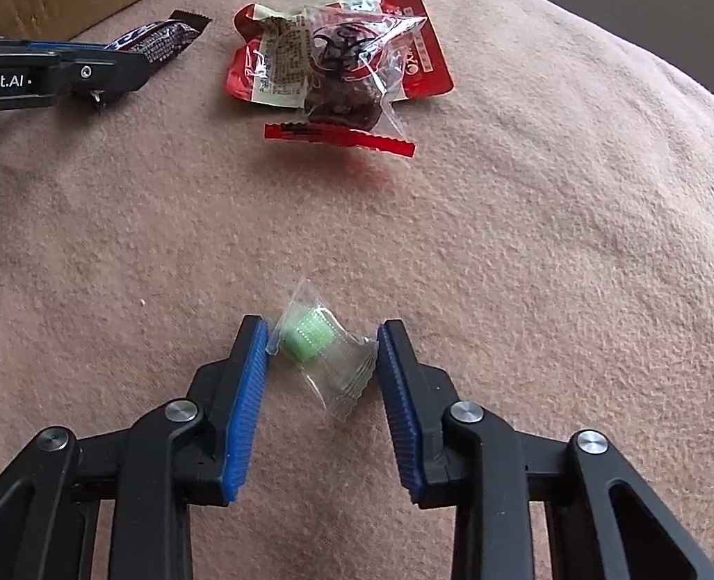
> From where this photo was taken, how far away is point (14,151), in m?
Maybe 0.148 meters.
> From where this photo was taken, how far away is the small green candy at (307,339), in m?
Maybe 0.126 meters.
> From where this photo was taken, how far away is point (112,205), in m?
Maybe 0.142 meters.
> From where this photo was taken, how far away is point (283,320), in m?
Maybe 0.129 meters.
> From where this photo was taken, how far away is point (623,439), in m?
Maybe 0.120 meters.
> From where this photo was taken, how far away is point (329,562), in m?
Maybe 0.102 meters.
